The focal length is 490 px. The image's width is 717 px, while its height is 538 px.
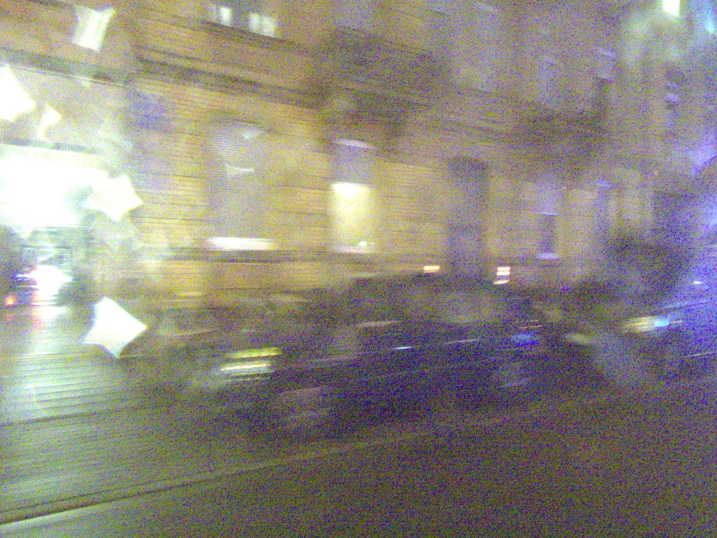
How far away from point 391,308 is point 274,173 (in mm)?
5022

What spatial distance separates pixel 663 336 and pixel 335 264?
5564mm

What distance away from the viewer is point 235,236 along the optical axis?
876cm

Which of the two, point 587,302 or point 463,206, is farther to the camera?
point 463,206

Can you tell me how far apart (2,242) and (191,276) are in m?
2.72

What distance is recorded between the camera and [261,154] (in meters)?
8.94

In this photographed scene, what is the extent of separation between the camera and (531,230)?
472 inches

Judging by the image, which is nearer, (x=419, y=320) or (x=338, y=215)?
(x=419, y=320)

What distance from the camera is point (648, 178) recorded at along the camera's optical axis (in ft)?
46.7

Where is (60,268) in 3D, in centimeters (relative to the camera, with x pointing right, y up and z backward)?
(-2154, 6, -3652)

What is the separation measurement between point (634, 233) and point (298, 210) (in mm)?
10436

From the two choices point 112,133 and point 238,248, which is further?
point 238,248

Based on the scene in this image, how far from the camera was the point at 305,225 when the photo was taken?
9.15 m

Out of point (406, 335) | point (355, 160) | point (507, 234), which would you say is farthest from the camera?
point (507, 234)

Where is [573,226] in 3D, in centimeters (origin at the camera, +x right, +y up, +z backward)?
(567, 107, -1272)

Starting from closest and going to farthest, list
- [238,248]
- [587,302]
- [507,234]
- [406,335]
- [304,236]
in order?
[406,335], [587,302], [238,248], [304,236], [507,234]

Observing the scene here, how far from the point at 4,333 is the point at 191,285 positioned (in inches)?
107

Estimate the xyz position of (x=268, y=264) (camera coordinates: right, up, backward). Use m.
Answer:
(-1.61, 0.08, -8.86)

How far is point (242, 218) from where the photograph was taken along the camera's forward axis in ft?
28.8

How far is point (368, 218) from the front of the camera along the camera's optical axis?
10.1m

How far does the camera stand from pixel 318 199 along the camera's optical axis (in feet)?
30.4

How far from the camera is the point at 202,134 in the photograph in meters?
8.25

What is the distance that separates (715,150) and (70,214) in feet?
73.8
